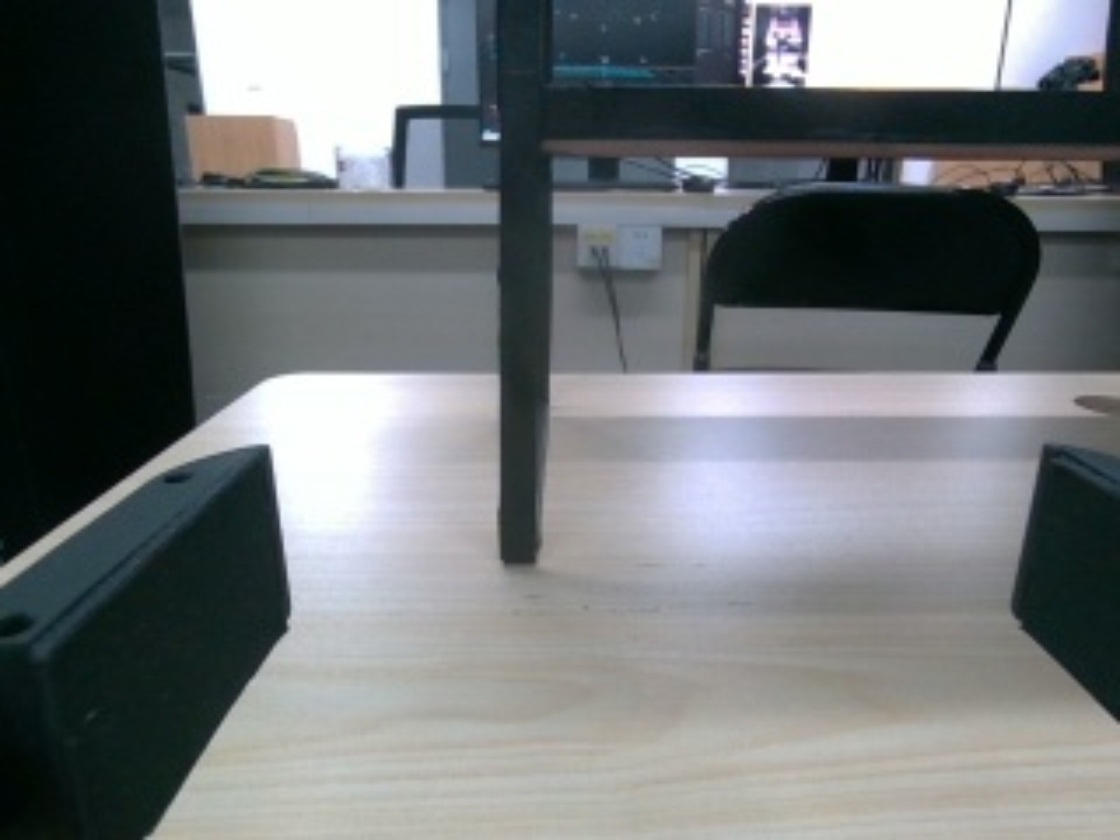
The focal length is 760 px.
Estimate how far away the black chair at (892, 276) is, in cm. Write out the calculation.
True size ≈ 42.7 cm
Endpoints: (705, 276), (1037, 276)
Apparent size = 1037 - 705 = 332 px
Depth = focal length * true size / apparent size = 760 * 42.7 / 332 = 97.7 cm
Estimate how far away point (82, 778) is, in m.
0.061
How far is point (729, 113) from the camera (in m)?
0.247
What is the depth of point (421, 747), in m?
0.193
